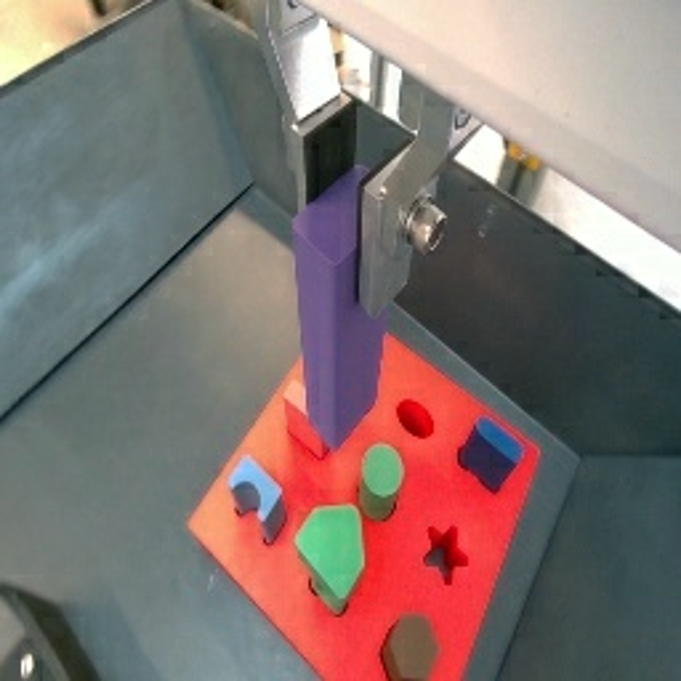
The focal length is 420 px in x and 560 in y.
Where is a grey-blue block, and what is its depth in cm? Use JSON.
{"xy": [251, 488], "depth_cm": 32.7}
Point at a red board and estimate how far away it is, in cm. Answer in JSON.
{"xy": [437, 493], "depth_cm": 36.9}
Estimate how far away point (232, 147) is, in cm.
58.3
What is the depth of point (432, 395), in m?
0.411
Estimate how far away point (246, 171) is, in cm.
59.6
